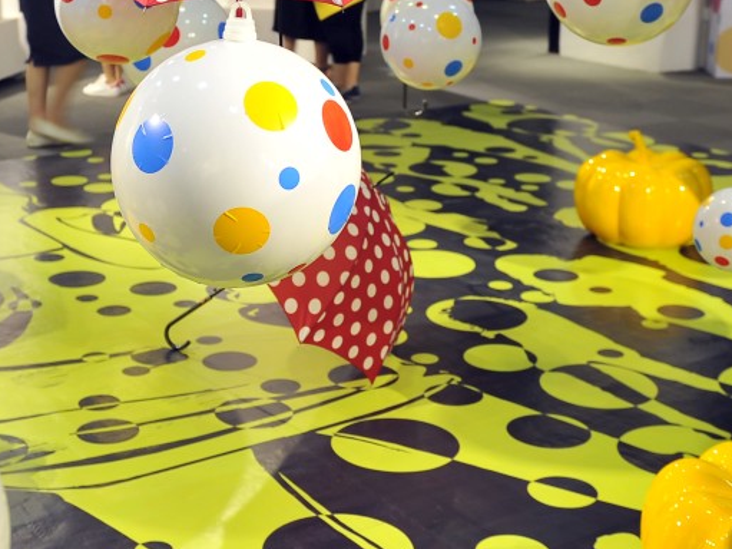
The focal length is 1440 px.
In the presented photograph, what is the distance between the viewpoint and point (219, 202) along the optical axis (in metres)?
1.94

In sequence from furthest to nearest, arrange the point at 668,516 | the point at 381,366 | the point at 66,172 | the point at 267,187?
the point at 66,172 → the point at 381,366 → the point at 668,516 → the point at 267,187

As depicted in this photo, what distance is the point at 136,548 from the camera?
12.1ft

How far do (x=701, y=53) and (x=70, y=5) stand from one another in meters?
8.48

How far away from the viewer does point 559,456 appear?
428 centimetres

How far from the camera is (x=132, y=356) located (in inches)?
197

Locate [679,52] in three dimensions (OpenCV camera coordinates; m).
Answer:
(2.39, -1.69, 10.92)

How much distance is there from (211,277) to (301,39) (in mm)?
6330

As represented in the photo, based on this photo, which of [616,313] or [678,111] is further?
[678,111]

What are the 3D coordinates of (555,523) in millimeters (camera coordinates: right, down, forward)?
(504, 664, 3871)

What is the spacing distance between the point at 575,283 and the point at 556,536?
223 centimetres

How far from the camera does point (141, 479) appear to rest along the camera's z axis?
4.07 m

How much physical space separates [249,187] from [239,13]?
48cm

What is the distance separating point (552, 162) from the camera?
7951 mm

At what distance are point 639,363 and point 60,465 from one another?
2.05 meters

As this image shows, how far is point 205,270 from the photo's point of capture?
6.78 feet

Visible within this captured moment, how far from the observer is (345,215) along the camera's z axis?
7.00ft

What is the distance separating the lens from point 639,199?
6254mm

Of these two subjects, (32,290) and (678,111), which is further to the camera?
(678,111)

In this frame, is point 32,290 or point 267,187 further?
point 32,290

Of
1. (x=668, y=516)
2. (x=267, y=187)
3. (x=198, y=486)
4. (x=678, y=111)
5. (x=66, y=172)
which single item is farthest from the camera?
(x=678, y=111)

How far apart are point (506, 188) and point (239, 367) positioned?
2.79 meters

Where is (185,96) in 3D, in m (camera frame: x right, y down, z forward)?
(-0.25, -0.24, 1.97)
